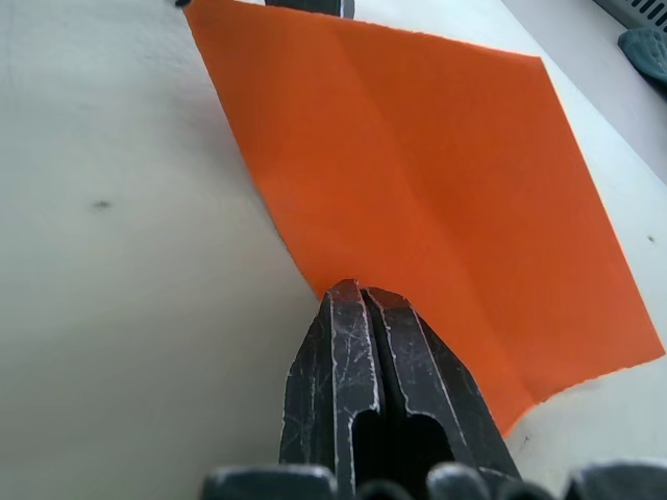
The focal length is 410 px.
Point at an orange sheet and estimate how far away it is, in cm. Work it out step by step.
Position in the image: (415, 161)
Opposite edges: (355, 21), (522, 411)
Size in pixels = sqrt((522 - 355)^2 + (411 - 21)^2) = 424 px
Physical size ≈ 11.2 cm
Distance = focal length * physical size / size in pixels = 410 * 11.2 / 424 = 10.8 cm
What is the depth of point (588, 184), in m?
0.11
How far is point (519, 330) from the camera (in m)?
0.12
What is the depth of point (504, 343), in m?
0.12
